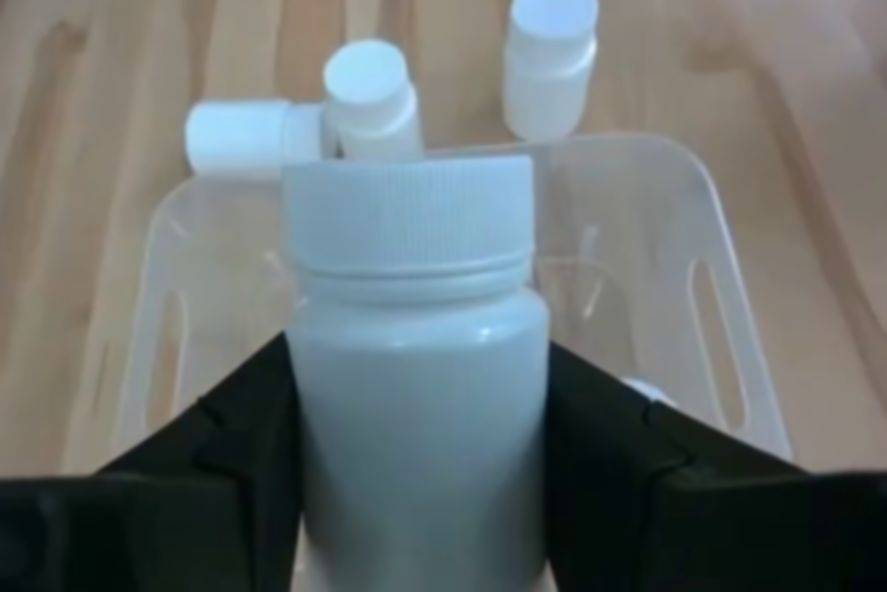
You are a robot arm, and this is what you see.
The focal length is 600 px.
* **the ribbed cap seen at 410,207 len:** 3 cm
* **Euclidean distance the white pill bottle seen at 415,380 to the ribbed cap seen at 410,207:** 2 cm
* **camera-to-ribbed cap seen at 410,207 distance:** 7 cm
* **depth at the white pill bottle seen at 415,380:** 7 cm
